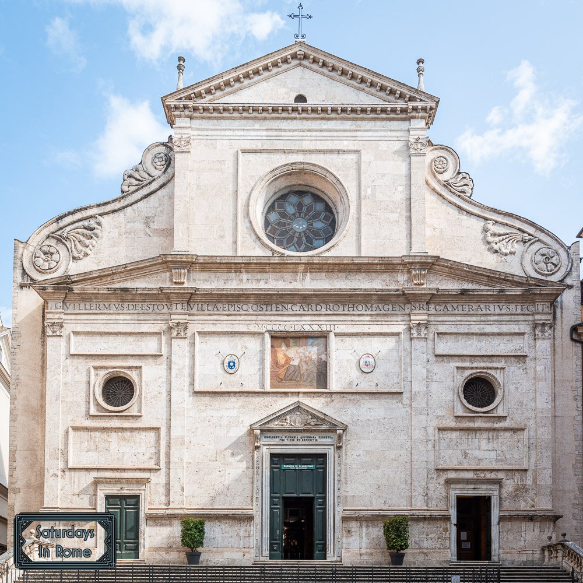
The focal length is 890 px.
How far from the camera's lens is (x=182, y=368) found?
25250 millimetres

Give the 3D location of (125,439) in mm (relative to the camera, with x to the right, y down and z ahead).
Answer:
(-4674, 4165, 24984)

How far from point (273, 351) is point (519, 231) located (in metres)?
8.16

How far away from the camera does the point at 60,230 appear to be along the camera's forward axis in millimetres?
26672

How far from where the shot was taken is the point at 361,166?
26.4m

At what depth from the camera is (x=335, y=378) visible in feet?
82.6

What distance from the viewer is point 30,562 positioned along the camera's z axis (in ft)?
64.8

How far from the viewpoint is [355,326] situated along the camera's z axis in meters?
25.5

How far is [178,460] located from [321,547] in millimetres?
4618

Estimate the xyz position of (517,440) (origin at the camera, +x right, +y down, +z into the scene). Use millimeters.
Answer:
(6375, 4192, 24953)

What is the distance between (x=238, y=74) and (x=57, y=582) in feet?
49.4

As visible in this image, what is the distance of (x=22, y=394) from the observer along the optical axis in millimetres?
25734

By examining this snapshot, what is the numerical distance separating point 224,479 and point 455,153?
11.9 metres

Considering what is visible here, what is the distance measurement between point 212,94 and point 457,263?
8.88 meters

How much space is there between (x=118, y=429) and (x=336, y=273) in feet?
25.1

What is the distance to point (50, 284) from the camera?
25688mm

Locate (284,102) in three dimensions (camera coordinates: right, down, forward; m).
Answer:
(-0.20, -5.70, 26.78)

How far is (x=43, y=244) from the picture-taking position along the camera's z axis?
26.5 meters
